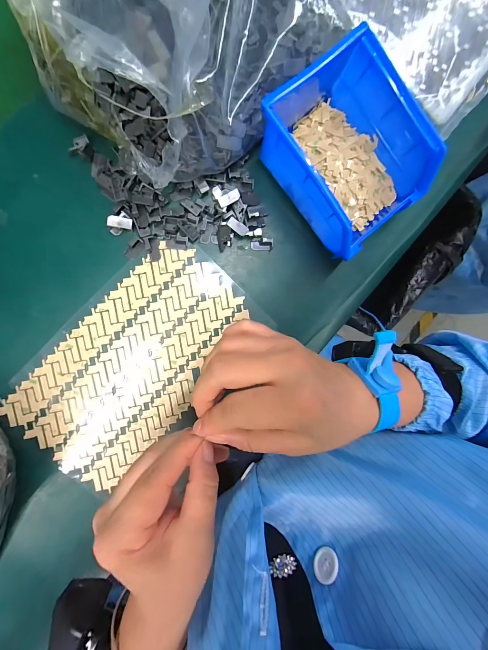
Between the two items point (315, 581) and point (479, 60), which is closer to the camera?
point (315, 581)

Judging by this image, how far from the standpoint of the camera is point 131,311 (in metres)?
0.260

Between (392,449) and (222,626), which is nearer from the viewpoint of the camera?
(222,626)

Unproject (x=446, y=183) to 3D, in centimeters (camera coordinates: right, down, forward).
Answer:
(22.4, -15.7, 29.9)

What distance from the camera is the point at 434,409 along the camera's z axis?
0.191m

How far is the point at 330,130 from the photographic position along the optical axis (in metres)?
0.264

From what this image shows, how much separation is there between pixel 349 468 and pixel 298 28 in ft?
1.148

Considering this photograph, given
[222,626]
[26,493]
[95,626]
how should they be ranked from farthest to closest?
[26,493] → [95,626] → [222,626]

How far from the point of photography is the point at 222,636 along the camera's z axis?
0.161 meters

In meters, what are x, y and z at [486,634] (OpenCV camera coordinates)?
(0.113, 0.144, 0.125)

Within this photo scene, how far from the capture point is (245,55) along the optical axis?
22.0 cm

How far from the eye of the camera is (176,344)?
0.882 feet

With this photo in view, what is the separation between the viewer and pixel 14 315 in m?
0.249

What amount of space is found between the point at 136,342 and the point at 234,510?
0.555 ft

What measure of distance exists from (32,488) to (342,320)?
0.347m

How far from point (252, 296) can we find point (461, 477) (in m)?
0.210

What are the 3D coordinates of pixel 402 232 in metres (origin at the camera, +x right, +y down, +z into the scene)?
(0.172, -0.101, 0.294)

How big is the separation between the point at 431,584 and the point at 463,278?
0.592 meters

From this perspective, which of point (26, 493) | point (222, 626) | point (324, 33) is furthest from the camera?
point (26, 493)

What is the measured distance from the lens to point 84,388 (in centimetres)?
26.0

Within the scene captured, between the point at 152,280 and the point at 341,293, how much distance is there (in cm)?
19.4

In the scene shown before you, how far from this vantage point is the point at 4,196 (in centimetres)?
24.2
